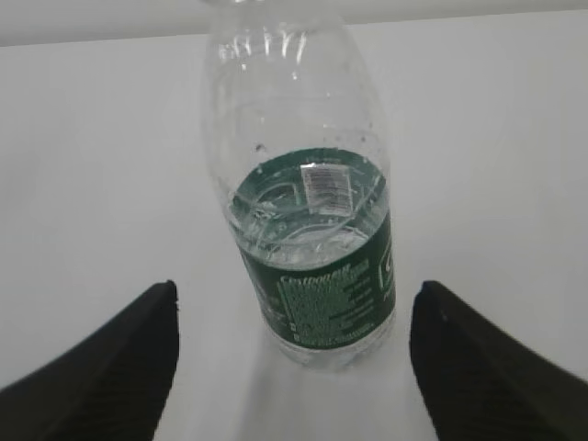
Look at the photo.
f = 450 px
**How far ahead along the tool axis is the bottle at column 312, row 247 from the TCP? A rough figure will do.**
about 3 cm

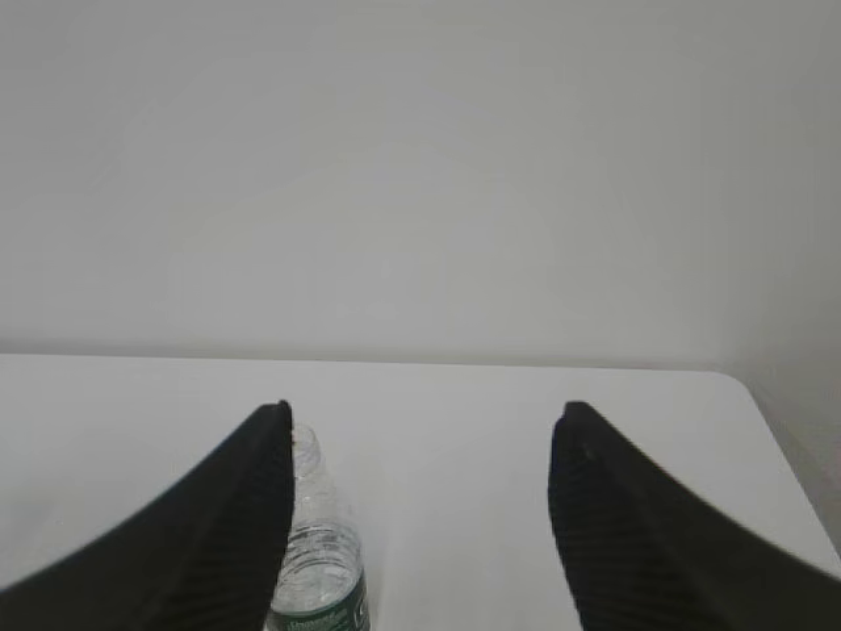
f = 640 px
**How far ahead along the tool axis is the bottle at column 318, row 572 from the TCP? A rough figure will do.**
about 15 cm

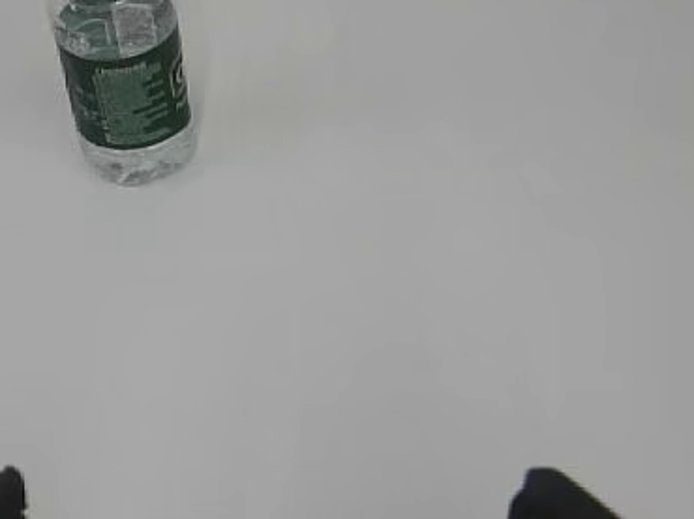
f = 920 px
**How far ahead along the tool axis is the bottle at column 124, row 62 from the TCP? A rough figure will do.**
about 33 cm

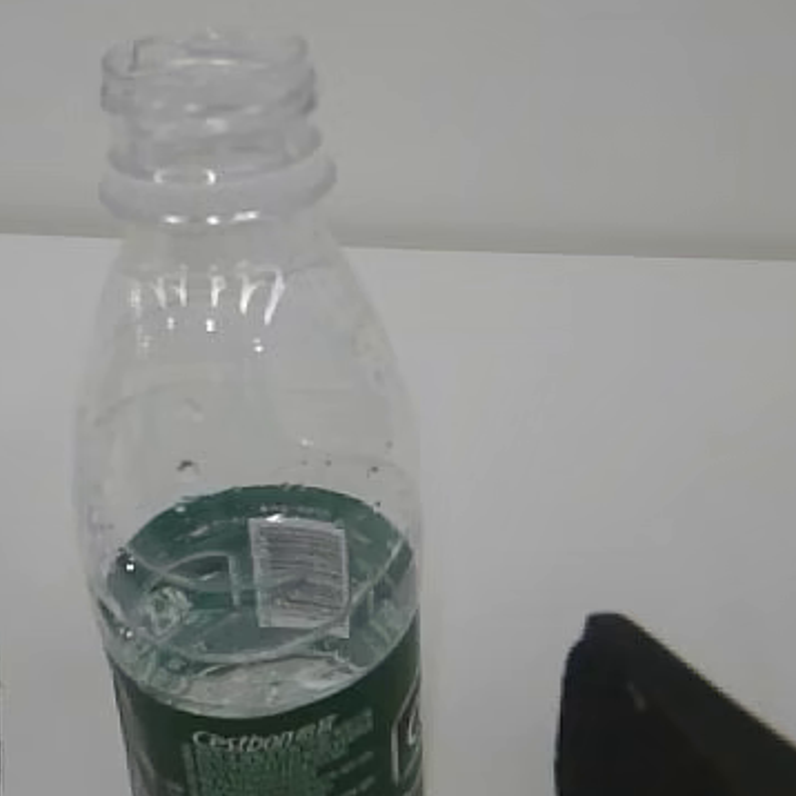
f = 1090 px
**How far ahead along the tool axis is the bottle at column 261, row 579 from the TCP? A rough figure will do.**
about 5 cm

